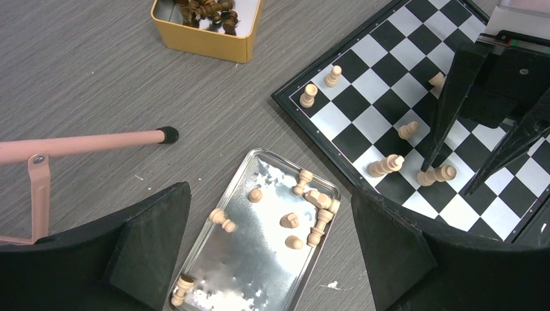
> To fix the centring error on the dozen pale beige wooden chessmen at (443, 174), should the camera be rotated left or right?
Right
> After a quarter turn counterclockwise, is the toppled pawn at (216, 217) above or below the dozen pale beige wooden chessmen?
Below
> If the image were rotated a full 360 degrees, which side would the board at (397, 50) be on, right or left?
Right
